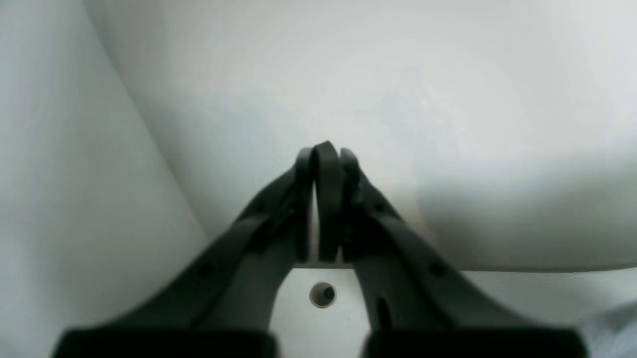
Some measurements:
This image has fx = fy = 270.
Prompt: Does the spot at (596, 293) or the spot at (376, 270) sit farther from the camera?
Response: spot at (596, 293)

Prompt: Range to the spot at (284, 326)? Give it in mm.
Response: 611

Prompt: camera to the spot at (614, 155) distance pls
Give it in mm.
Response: 491

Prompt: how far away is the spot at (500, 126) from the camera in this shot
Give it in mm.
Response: 504

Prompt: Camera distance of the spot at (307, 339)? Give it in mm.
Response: 579

